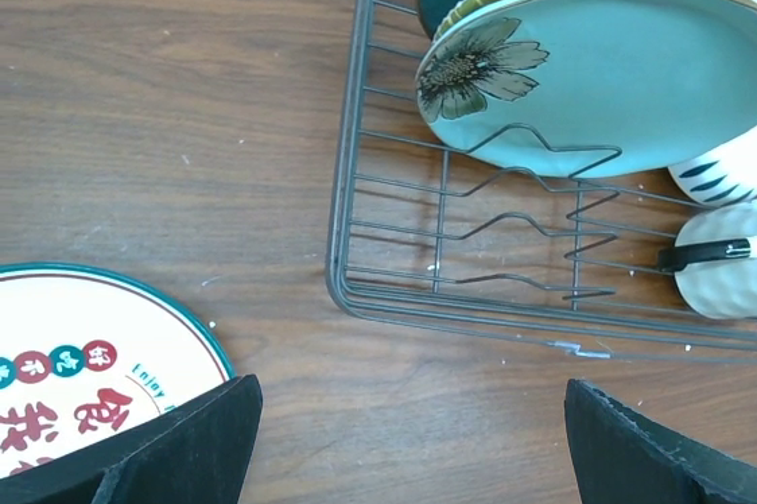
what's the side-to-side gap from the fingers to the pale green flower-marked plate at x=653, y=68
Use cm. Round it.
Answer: Estimate: 12 centimeters right.
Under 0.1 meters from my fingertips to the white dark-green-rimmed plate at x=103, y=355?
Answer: No.
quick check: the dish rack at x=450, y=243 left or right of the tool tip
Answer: Pretty sure it's right.
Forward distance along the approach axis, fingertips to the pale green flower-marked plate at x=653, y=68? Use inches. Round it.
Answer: Something like 7 inches.
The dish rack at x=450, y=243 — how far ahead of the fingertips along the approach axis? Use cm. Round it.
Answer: I'd say 20 centimeters.
